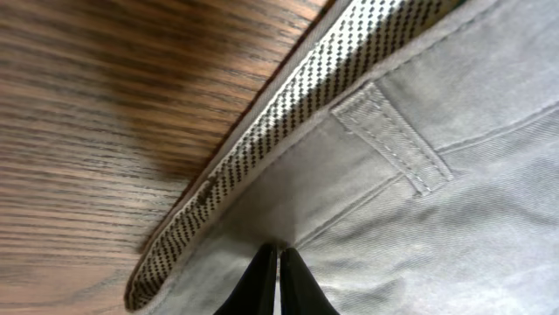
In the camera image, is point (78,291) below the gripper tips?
yes
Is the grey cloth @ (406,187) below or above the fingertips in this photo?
above
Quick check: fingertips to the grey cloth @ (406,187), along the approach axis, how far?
around 0.5cm
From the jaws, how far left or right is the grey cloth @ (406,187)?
right by 4.1cm
